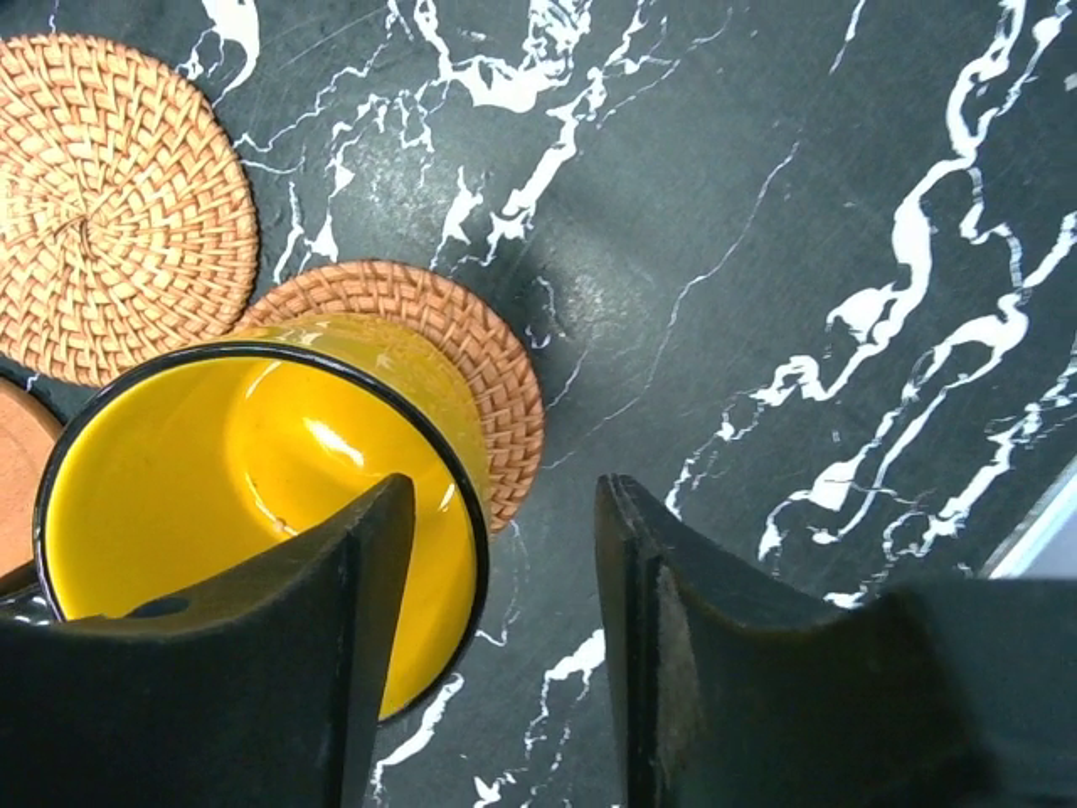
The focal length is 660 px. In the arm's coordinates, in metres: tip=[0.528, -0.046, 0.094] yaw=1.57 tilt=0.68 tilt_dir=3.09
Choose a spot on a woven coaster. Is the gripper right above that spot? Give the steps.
Woven coaster: pixel (128, 231)
Where the gripper would land: (503, 483)
Error right in the image ≈ -0.109 m
Error up in the image ≈ 0.059 m
Image right, in the arm's axes = (cos(yaw), sin(yaw)) = (cos(1.57), sin(1.57)) = (0.001, 1.000)
Image up, in the arm's axes = (-sin(yaw), cos(yaw)) = (-1.000, 0.001)
Move = error right × image right + error up × image up = -0.109 × (0.001, 1.000) + 0.059 × (-1.000, 0.001) = (-0.059, -0.109) m
New position = tip + move = (0.528, -0.046) + (-0.059, -0.109) = (0.469, -0.155) m
Length of the move = √((-0.059)² + (-0.109)²) = 0.124 m
Lined up (within 0.02 m)? 0.124 ≥ 0.02, so no
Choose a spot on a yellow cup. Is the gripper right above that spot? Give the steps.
Yellow cup: pixel (222, 446)
Where the gripper would land: (503, 483)
Error right in the image ≈ -0.077 m
Error up in the image ≈ 0.000 m
Image right, in the arm's axes = (cos(yaw), sin(yaw)) = (cos(1.57), sin(1.57)) = (0.001, 1.000)
Image up, in the arm's axes = (-sin(yaw), cos(yaw)) = (-1.000, 0.001)
Move = error right × image right + error up × image up = -0.077 × (0.001, 1.000) + 0.000 × (-1.000, 0.001) = (0.000, -0.077) m
New position = tip + move = (0.528, -0.046) + (0.000, -0.077) = (0.528, -0.123) m
Length of the move = √(0.000² + (-0.077)²) = 0.077 m
Lined up (within 0.02 m)? 0.077 ≥ 0.02, so no
